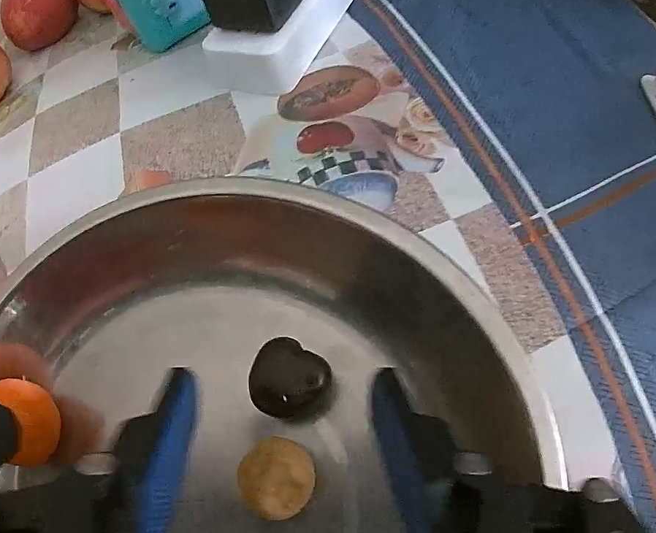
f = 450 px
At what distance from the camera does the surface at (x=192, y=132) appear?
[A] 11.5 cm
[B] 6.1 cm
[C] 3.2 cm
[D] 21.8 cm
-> D
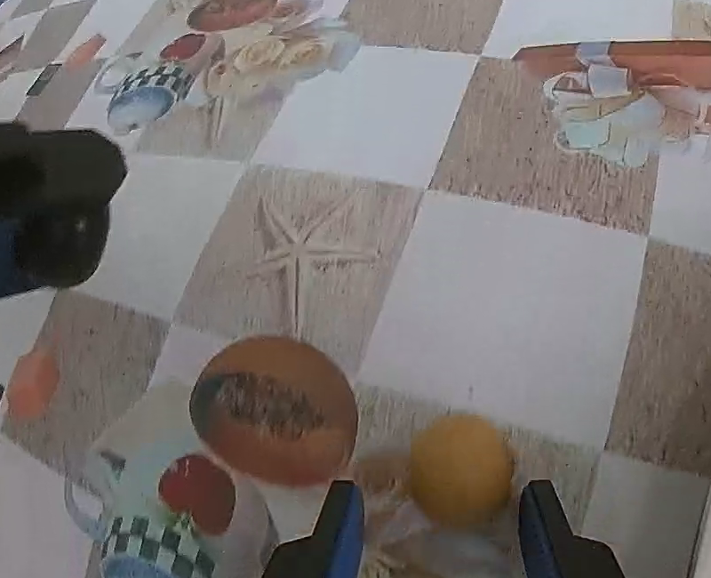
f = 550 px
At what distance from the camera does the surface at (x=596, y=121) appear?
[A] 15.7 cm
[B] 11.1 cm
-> A
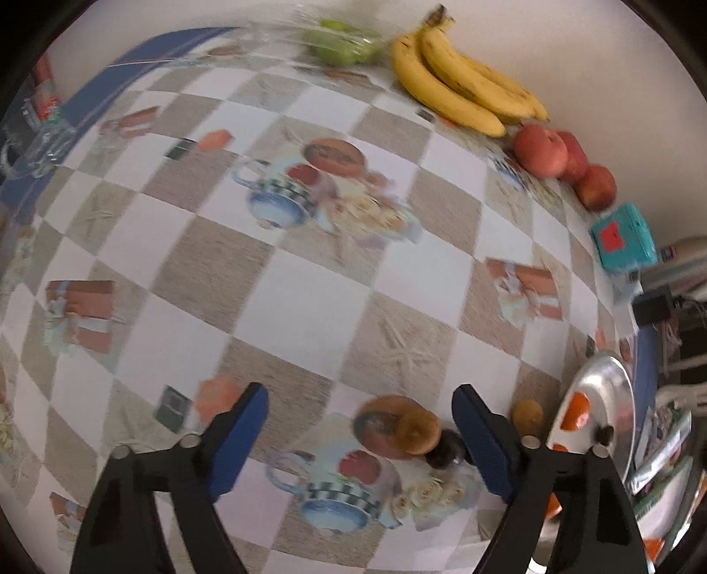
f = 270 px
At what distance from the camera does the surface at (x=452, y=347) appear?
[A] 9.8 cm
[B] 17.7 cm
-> B
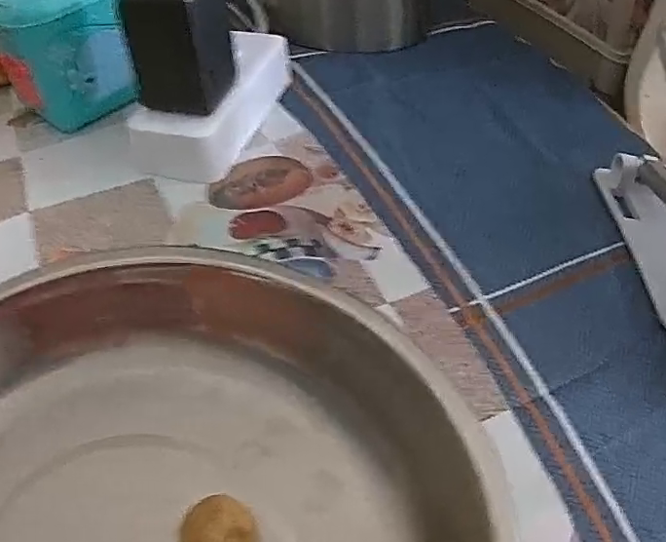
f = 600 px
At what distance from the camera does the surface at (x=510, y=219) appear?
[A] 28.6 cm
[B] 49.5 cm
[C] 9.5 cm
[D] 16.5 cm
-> A
